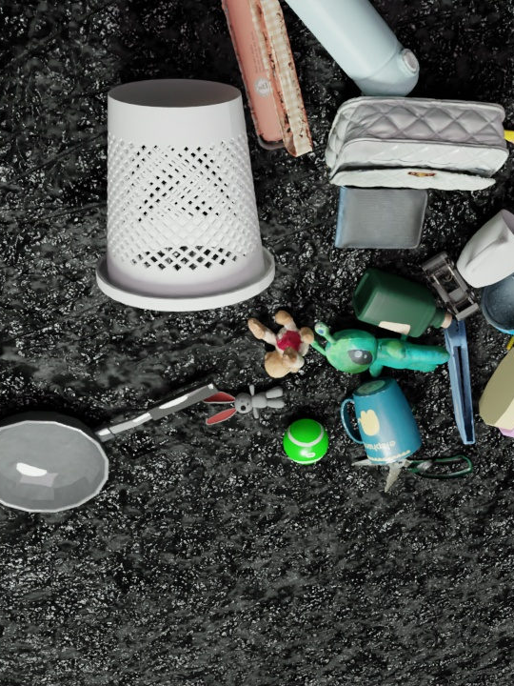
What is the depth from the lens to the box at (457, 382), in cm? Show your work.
Edges: (453, 320), (468, 445)
Actual size across the line of sight ≈ 18.0 cm
Size in pixels = √((468 - 453)² + (445 - 320)²) = 126 px
Focal length ≈ 870 px
Depth = focal length × actual size / size in pixels = 870 × 18.0 / 126 = 124.3 cm
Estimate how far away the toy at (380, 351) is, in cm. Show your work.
Edges: (314, 331), (449, 359)
Actual size across the line of sight ≈ 18.6 cm
Size in pixels = √((449 - 314)² + (359 - 331)²) = 138 px
Depth = focal length × actual size / size in pixels = 870 × 18.6 / 138 = 117.3 cm
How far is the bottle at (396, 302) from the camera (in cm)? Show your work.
Edges: (354, 290), (451, 322)
Actual size across the line of sight ≈ 13.4 cm
Size in pixels = √((451 - 354)² + (322 - 290)²) = 102 px
Depth = focal length × actual size / size in pixels = 870 × 13.4 / 102 = 114.3 cm
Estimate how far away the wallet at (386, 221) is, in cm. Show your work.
Edges: (337, 218), (424, 218)
Actual size across the line of sight ≈ 10.8 cm
Size in pixels = 424 - 337 = 87 px
Depth = focal length × actual size / size in pixels = 870 × 10.8 / 87 = 108.0 cm
